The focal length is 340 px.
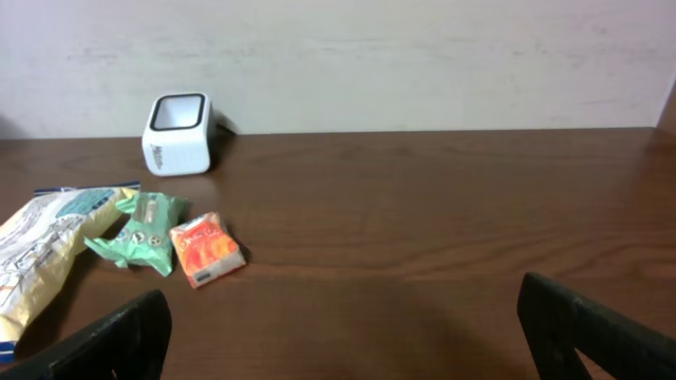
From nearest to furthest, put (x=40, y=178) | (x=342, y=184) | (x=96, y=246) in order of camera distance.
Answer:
1. (x=96, y=246)
2. (x=342, y=184)
3. (x=40, y=178)

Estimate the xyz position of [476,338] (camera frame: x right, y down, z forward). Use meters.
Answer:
(0.109, 0.115, 0.262)

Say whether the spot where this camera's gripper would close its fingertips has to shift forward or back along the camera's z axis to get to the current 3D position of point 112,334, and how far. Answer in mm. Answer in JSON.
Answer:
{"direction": "back", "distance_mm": 25}

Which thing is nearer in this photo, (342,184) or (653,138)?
(342,184)

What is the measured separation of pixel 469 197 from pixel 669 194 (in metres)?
0.25

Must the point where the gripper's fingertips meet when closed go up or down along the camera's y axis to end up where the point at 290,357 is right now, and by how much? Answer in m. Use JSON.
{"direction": "down", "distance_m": 0.090}

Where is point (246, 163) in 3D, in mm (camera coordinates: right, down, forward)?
(-134, -39, 522)

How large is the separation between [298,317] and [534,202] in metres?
0.32

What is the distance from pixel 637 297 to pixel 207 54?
61.4 centimetres

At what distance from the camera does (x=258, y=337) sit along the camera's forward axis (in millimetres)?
269

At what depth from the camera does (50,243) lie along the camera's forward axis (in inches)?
12.20

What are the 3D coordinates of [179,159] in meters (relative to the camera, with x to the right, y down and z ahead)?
(-0.218, -0.040, 0.479)

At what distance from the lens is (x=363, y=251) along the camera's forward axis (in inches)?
13.70

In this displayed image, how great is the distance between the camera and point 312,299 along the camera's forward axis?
29.8 centimetres

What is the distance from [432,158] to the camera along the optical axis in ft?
1.71

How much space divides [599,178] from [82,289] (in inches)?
24.25

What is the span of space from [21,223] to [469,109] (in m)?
0.64

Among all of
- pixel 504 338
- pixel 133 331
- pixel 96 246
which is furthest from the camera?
pixel 96 246

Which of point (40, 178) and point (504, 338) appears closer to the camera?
point (504, 338)

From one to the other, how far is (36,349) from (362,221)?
30.6 cm

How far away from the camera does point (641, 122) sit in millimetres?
600

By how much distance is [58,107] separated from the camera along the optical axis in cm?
59.8

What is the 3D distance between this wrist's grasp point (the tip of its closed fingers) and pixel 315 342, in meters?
0.19

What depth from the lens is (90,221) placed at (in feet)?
1.13

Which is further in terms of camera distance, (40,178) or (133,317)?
(40,178)

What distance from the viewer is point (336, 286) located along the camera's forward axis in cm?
31.1

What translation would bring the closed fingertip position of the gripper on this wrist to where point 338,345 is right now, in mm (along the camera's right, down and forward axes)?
(3, 85, 166)
